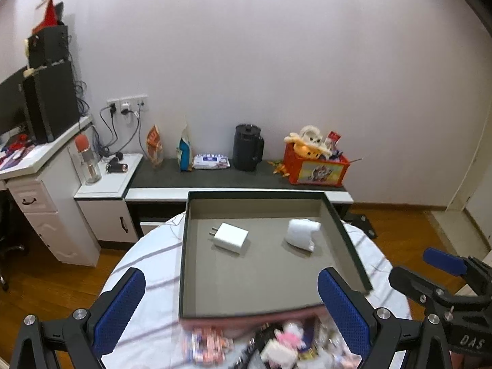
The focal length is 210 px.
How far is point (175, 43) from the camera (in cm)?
75.8
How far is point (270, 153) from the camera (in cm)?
122.3
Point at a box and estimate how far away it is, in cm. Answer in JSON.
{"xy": [265, 283], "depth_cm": 31.8}
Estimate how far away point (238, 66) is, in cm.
86.8
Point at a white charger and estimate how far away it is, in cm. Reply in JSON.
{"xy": [230, 237], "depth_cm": 35.4}
